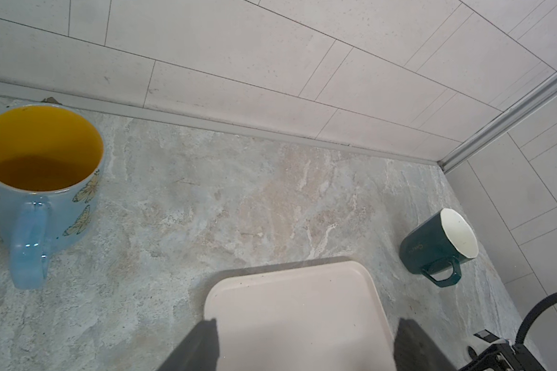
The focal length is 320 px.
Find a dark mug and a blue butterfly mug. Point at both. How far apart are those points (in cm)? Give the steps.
Dark mug: pixel (441, 244), depth ≈ 51.4 cm
Blue butterfly mug: pixel (38, 156), depth ≈ 30.4 cm
Difference in the image plane ≈ 49.3 cm
Depth difference = 51.4 - 30.4 = 21.0 cm
Total distance = √(difference in the image plane² + depth difference²) = √(49.3² + 21.0²) = 53.6 cm
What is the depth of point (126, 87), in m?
0.463
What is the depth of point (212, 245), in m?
0.412
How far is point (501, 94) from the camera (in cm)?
75.1
